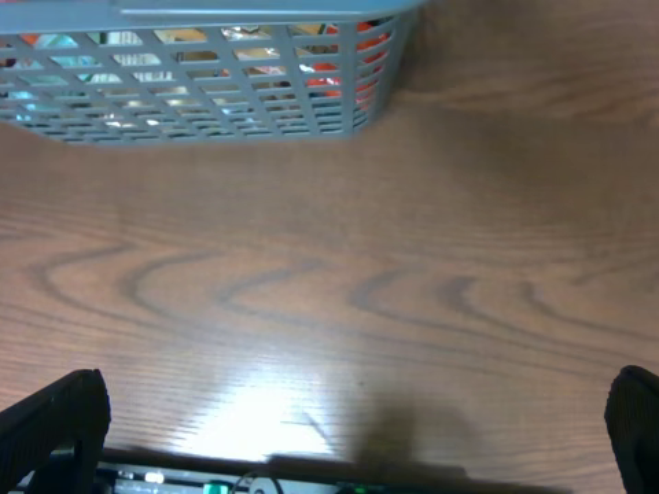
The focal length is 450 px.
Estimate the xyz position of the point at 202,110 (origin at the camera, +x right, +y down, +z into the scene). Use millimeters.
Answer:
(-104, -113, 376)

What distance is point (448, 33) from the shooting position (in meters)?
0.48

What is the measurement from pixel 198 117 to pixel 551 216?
355 mm

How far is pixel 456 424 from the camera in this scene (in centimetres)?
42.9

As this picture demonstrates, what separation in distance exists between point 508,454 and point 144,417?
1.187 ft

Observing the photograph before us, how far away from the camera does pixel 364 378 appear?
0.44m

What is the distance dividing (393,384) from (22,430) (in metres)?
0.40

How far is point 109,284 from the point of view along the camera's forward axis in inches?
18.88

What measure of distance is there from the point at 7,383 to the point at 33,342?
0.05 metres

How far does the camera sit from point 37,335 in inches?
18.89

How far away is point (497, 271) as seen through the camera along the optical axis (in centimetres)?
44.4

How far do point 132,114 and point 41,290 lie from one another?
0.23 meters

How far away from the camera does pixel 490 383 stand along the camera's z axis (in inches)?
16.95

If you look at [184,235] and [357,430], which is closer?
[357,430]

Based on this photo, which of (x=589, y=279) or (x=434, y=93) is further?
(x=434, y=93)

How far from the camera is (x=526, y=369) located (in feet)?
1.41

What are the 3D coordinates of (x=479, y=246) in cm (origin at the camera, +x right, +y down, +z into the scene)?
(15.5, -0.1, 44.9)

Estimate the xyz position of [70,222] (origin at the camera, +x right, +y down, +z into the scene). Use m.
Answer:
(-0.273, -0.026, 0.492)

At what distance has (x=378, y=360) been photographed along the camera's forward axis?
444 mm

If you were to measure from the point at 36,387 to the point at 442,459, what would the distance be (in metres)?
0.41
